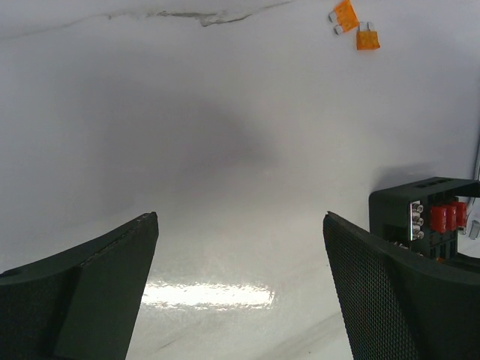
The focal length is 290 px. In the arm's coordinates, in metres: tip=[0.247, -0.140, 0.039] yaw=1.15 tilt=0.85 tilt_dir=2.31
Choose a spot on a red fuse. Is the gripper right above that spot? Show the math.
Red fuse: pixel (437, 211)
Where the gripper would land: (207, 205)
Offset right in the image ~ 0.167 m
Offset up in the image ~ -0.013 m
Image right, in the arm's axes = (cos(yaw), sin(yaw)) = (cos(1.15), sin(1.15)) = (0.408, 0.913)
Image up, in the arm's axes = (-sin(yaw), cos(yaw)) = (-0.913, 0.408)
Move = offset right * image right + offset up * image up = 0.167 * (0.408, 0.913) + (-0.013) * (-0.913, 0.408) = (0.080, 0.147) m
Goal = tip + move = (0.247, -0.140) + (0.080, 0.147) = (0.327, 0.007) m
Distance to move = sqrt(0.080**2 + 0.147**2) = 0.167 m
Lined up (within 0.02 m)? 0.167 >= 0.02, so no
